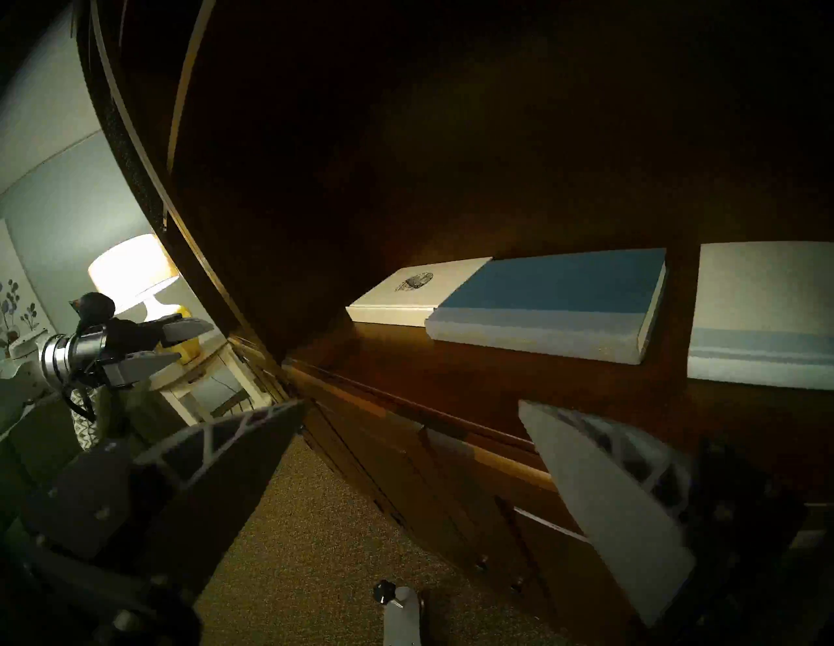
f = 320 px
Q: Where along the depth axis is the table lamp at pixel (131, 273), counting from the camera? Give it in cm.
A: 153.5 centimeters.
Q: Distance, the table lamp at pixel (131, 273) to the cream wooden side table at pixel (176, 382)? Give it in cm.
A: 66.4 centimeters.
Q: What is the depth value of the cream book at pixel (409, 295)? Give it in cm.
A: 50.4 centimeters.
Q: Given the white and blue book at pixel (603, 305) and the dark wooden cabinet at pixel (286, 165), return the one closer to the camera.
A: The white and blue book.
